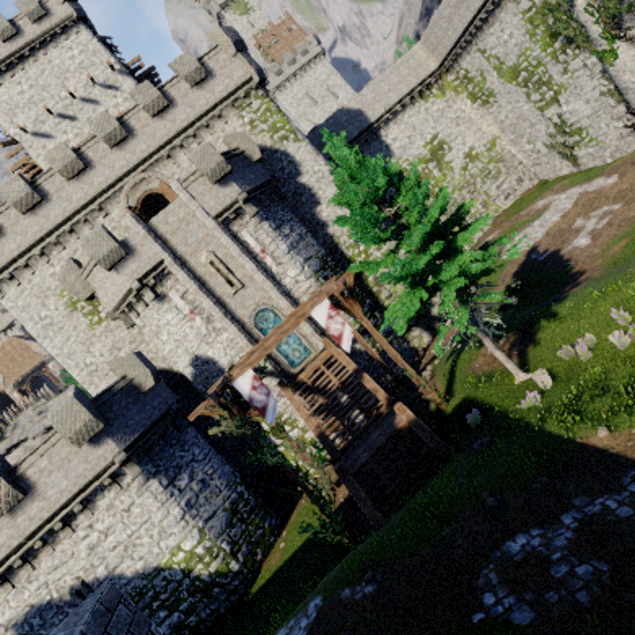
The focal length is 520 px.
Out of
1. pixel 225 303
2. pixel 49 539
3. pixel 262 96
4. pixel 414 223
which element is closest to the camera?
pixel 414 223

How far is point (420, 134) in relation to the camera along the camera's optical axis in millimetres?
41889

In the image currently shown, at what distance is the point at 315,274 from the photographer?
29.9 metres

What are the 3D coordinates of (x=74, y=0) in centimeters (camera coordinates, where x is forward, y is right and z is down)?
(4153, -1921, -2536)

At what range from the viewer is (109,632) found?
479 cm

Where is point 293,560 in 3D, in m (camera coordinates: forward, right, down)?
(23.89, -0.85, 10.32)

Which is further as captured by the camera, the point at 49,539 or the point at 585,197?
the point at 585,197

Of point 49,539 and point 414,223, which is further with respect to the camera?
point 49,539

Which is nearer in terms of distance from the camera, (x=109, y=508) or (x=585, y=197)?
(x=109, y=508)

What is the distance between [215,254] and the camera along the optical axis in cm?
2901

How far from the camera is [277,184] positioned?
3133cm

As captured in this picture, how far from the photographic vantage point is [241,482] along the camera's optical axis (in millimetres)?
28741

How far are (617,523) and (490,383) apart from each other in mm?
9295

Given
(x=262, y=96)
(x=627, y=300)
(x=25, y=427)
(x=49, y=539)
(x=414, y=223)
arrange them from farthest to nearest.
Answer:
1. (x=25, y=427)
2. (x=262, y=96)
3. (x=49, y=539)
4. (x=414, y=223)
5. (x=627, y=300)

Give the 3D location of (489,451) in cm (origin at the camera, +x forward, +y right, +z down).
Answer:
(1417, 472, 360)

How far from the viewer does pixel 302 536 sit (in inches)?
997

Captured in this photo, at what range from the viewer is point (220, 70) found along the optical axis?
31880mm

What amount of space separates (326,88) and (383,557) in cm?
7467

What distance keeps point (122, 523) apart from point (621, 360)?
2154 centimetres

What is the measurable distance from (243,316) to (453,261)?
48.8 ft

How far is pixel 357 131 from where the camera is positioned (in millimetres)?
40880

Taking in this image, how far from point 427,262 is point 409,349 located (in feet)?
49.3

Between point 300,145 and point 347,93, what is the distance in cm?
4955
